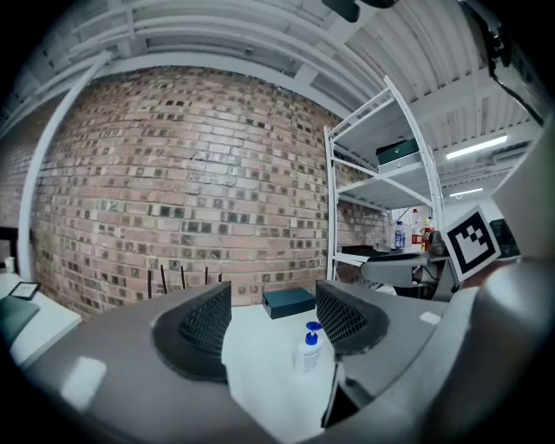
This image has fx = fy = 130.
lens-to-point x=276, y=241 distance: 69.9 centimetres
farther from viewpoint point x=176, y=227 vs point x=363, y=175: Point x=363, y=175
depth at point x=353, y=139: 83.4 centimetres
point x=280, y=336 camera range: 39.0 centimetres
